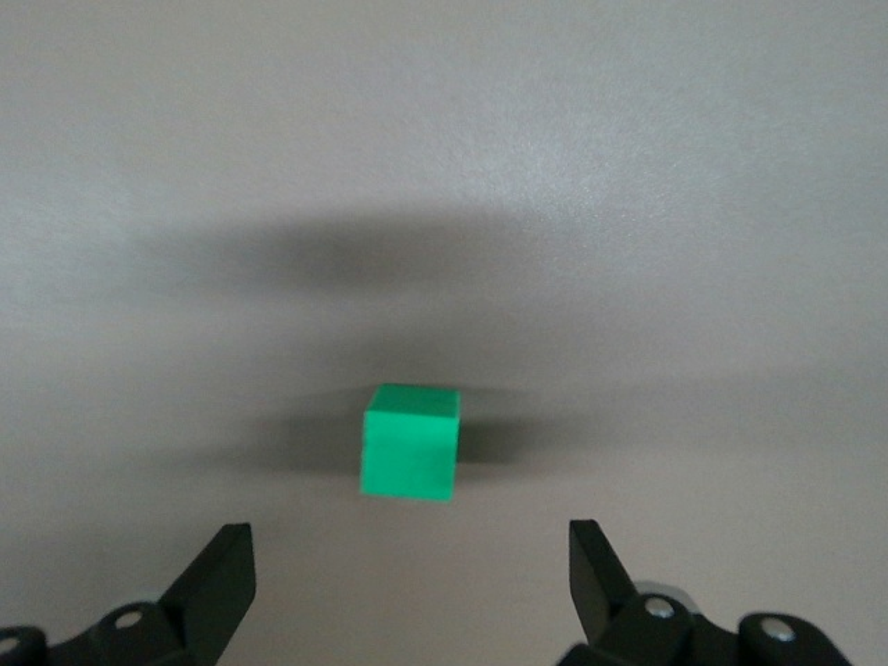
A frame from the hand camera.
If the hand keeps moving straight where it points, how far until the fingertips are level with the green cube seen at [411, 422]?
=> To be level with the green cube seen at [411, 422], the gripper must still advance 4.7cm.
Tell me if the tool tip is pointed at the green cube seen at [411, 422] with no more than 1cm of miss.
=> No.
